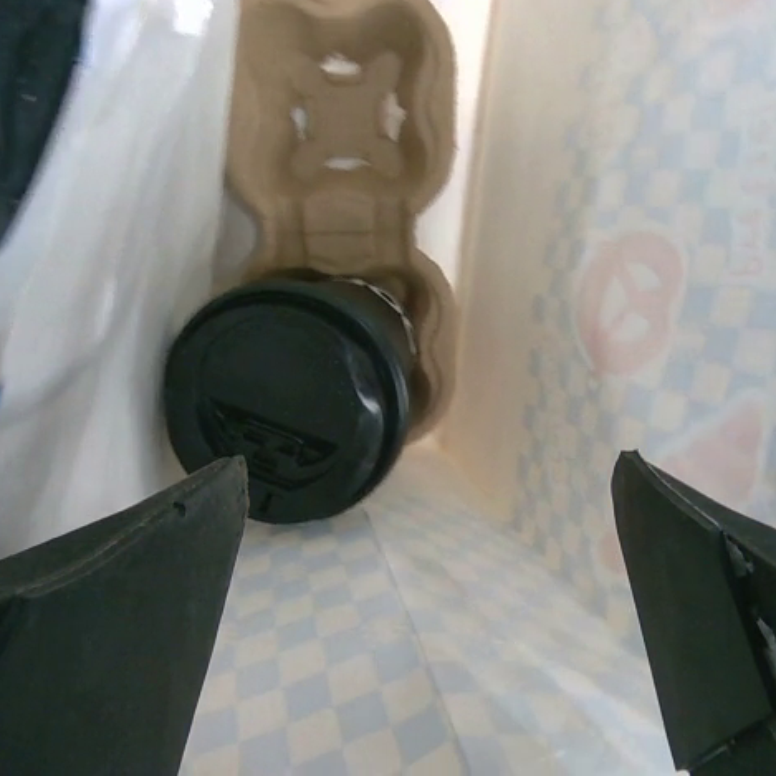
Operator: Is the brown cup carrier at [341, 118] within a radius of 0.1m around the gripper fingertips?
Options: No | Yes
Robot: No
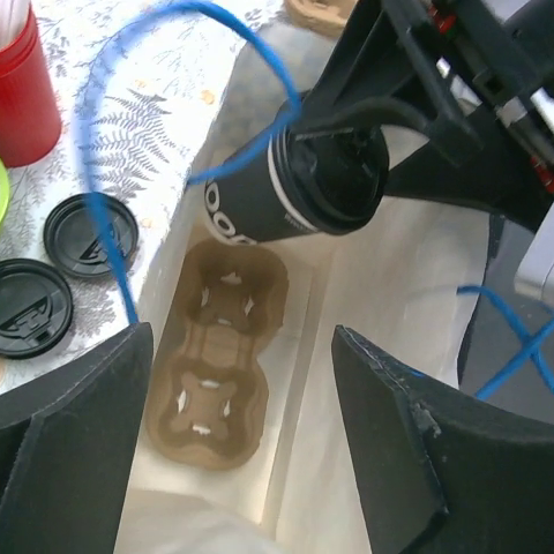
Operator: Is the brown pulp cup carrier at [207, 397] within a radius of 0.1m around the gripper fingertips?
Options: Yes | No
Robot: No
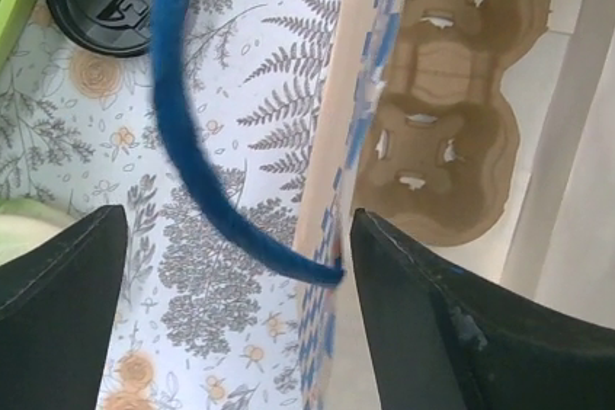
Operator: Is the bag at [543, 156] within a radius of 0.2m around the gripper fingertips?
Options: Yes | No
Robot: No
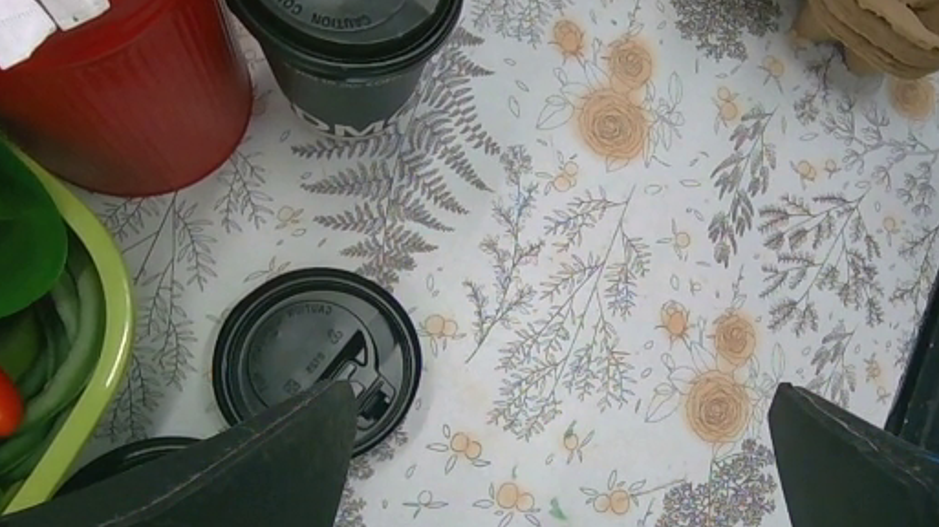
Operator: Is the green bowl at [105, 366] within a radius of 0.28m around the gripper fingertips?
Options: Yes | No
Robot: Yes
